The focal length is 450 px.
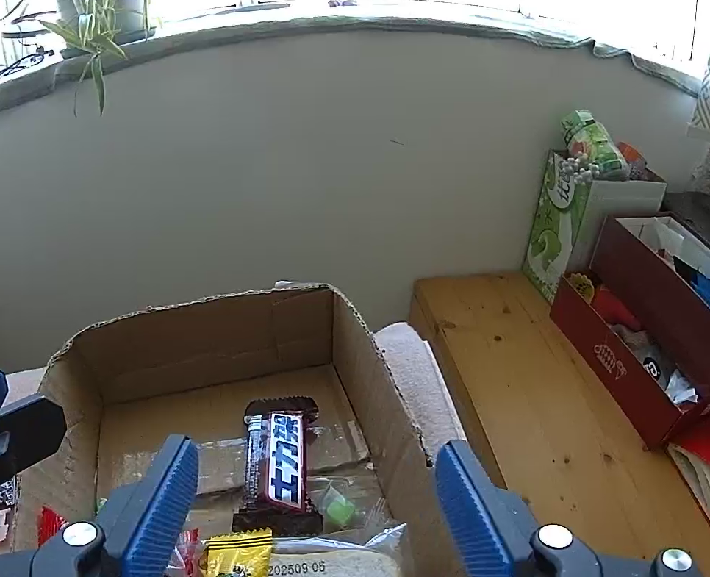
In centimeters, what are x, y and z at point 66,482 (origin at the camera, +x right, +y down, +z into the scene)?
(-14.4, 9.5, 17.8)

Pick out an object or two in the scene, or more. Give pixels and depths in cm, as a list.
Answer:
- dark chocolate bar (279, 465): 20.0 cm
- red box (656, 337): 54.9 cm
- shallow cardboard box (208, 337): 25.4 cm
- green bag (561, 226): 68.5 cm
- wooden bench (568, 425): 54.7 cm

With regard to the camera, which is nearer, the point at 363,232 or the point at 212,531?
the point at 212,531

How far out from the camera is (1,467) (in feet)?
0.262

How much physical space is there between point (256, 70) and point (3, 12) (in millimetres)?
1075

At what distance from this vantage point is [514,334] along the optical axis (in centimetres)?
69.0

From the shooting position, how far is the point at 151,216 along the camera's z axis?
615 mm

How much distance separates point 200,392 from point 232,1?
121.5cm

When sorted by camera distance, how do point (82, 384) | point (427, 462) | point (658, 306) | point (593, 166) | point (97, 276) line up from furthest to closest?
1. point (97, 276)
2. point (593, 166)
3. point (658, 306)
4. point (82, 384)
5. point (427, 462)

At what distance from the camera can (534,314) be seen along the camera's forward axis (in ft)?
2.390

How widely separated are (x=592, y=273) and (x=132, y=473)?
0.705 metres

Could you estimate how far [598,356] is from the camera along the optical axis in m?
0.605

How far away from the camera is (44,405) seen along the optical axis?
0.327ft

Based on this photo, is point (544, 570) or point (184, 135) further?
point (184, 135)

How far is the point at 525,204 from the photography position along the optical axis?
0.743m

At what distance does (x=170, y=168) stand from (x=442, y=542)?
58.3cm

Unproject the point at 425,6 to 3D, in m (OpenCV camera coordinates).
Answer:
(0.222, -0.832, 1.137)

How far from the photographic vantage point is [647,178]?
2.066 feet
